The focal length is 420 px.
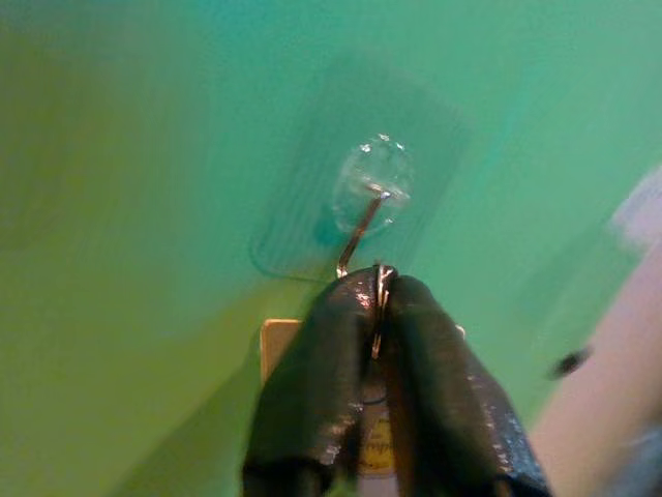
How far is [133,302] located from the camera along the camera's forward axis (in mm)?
86

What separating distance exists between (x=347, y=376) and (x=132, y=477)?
0.235 ft

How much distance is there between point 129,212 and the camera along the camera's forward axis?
7.8 cm

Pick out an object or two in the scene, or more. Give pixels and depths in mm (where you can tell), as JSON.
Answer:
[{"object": "hook", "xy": [364, 222], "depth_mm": 107}, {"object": "key ring", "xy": [381, 285]}]

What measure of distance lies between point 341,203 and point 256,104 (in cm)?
3.3

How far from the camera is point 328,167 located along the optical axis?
0.320 ft

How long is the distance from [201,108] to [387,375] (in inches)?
2.41

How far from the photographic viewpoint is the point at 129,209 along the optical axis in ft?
0.256

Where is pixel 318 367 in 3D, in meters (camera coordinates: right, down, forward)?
(-0.003, 0.019, 0.066)

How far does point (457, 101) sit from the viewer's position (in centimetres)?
10.9

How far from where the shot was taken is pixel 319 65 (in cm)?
8.5

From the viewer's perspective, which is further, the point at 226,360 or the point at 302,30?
the point at 226,360

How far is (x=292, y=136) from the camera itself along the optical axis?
0.292 feet

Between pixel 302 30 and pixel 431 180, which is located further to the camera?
pixel 431 180

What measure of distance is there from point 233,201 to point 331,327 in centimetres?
3.4

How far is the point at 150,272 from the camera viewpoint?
8.5 cm

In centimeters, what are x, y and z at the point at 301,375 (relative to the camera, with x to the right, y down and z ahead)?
(-0.5, 2.0, 6.5)
